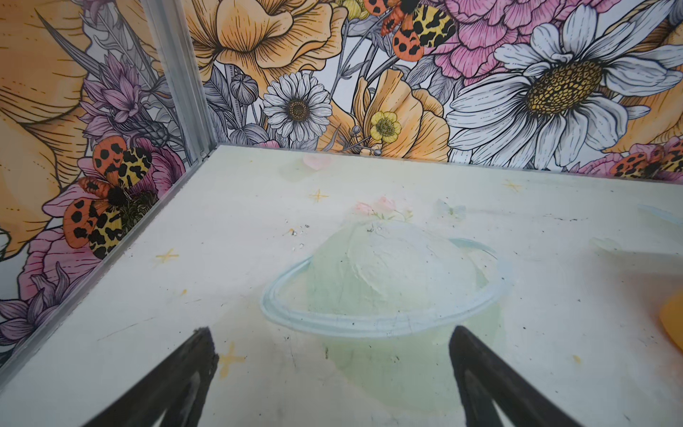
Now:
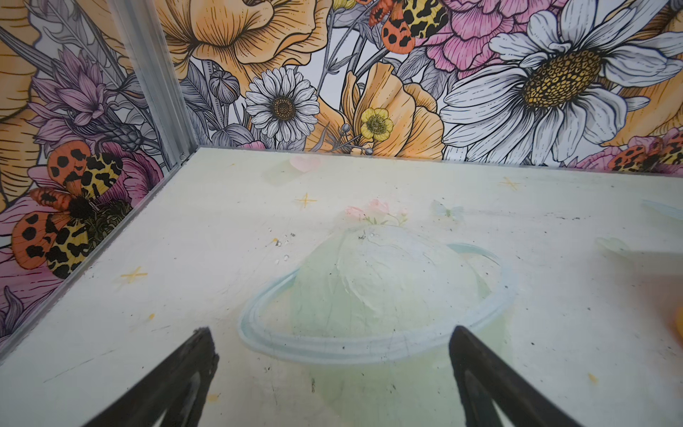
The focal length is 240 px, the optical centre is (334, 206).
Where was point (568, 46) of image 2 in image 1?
[570, 57]
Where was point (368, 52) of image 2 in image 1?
[379, 59]
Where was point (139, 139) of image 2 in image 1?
[166, 136]
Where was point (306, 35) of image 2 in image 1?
[322, 43]
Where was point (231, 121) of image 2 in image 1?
[248, 121]
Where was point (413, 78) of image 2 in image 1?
[421, 84]
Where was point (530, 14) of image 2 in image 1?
[533, 27]
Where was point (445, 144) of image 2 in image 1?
[451, 147]
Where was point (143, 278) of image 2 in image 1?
[175, 259]
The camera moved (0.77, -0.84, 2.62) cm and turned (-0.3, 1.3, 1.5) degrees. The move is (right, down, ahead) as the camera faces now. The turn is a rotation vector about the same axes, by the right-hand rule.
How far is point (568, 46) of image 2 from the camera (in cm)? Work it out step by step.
In image 1: (570, 57)
Lens distortion: small, but non-square pixels can throw off triangulation
Estimated depth ≈ 35.5 cm
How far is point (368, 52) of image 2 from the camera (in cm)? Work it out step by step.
In image 1: (379, 59)
Lens distortion: small, but non-square pixels can throw off triangulation
Estimated depth ≈ 37.2 cm
